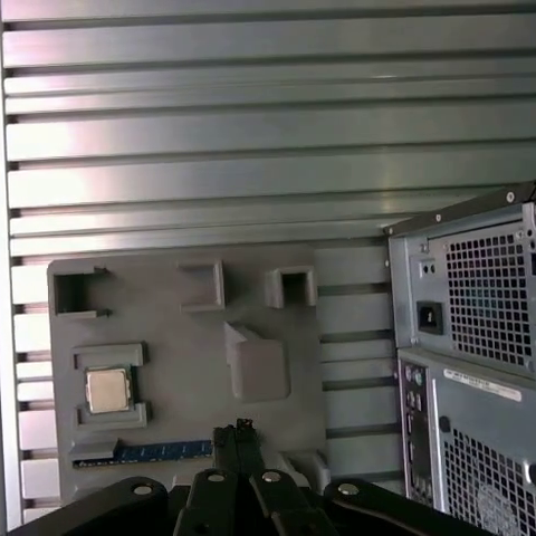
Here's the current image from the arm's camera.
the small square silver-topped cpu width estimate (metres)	0.03
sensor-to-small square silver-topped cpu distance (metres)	0.34
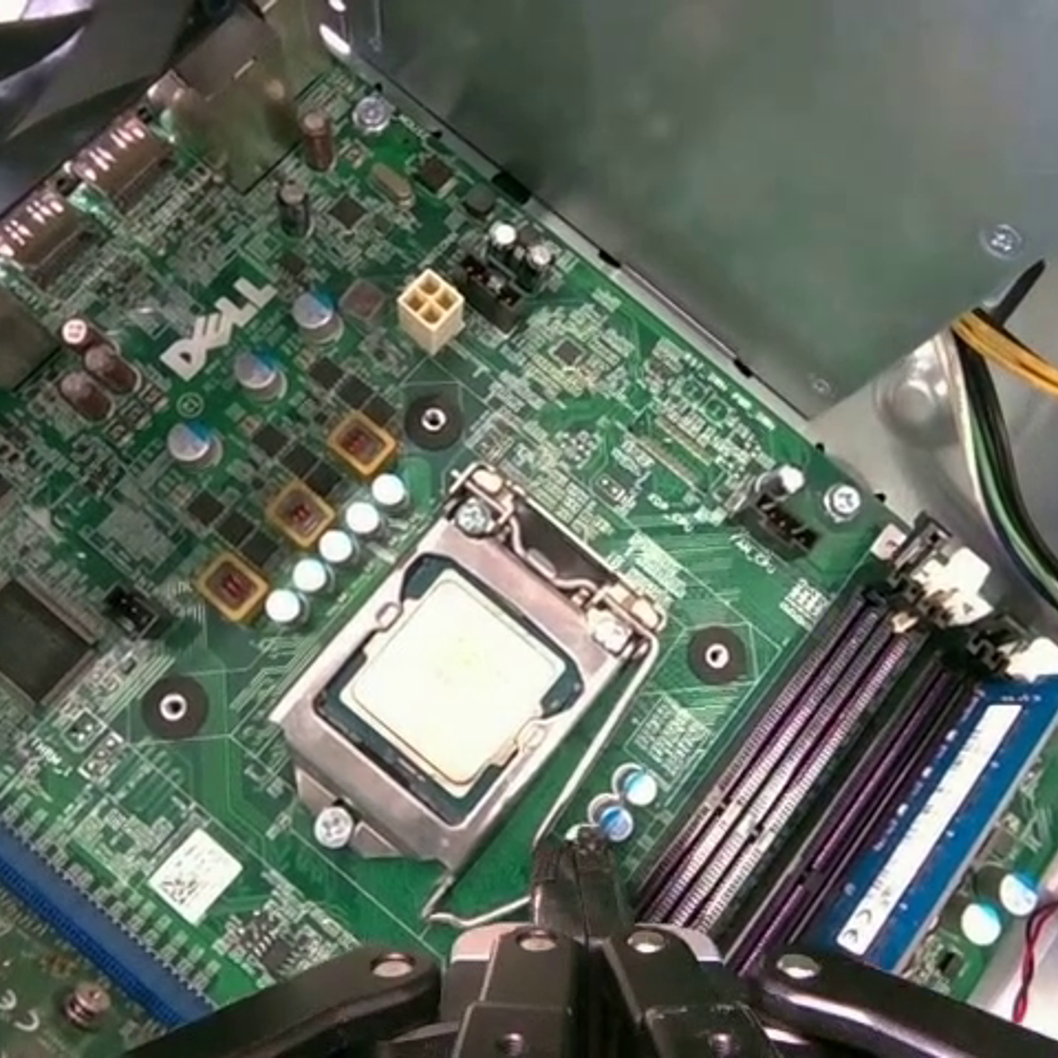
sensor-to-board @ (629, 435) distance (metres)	0.19
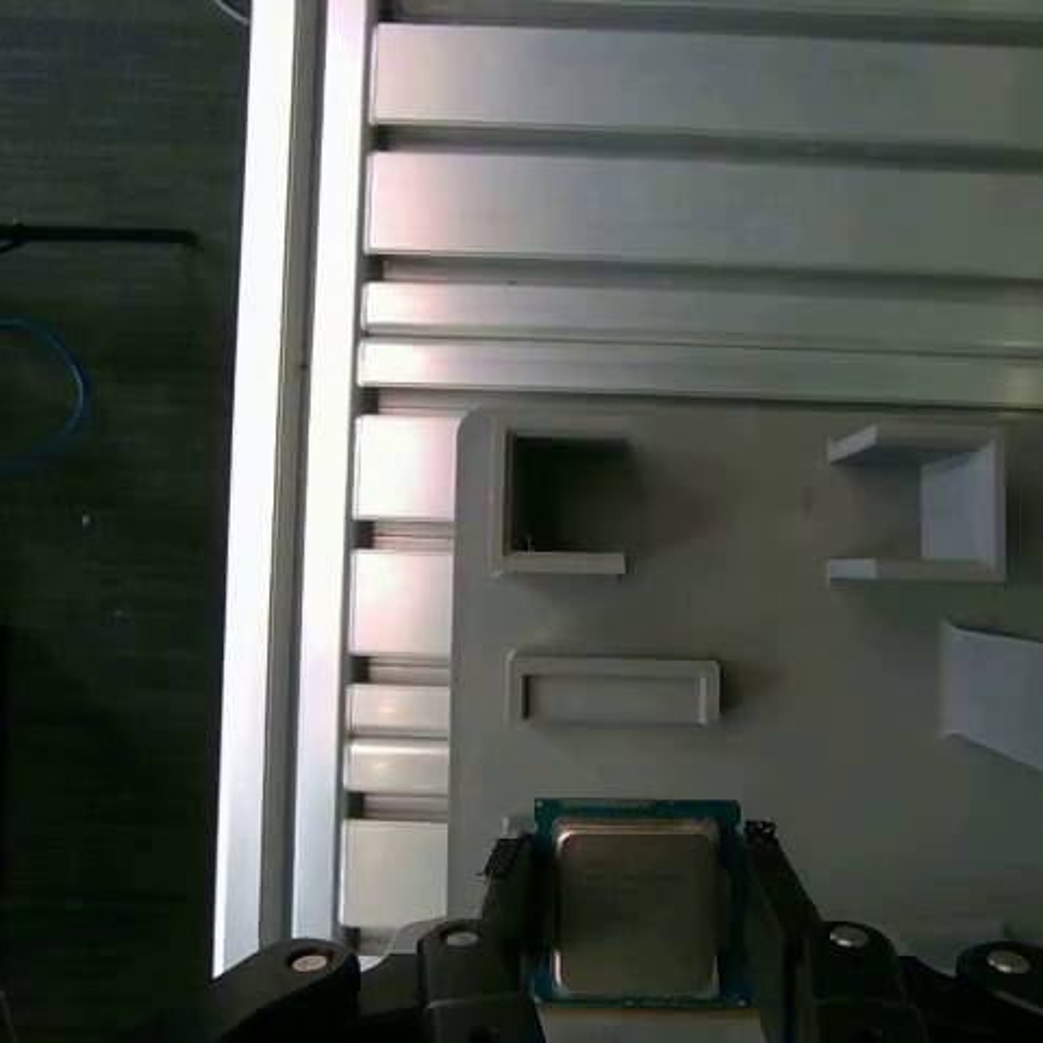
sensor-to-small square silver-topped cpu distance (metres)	0.15
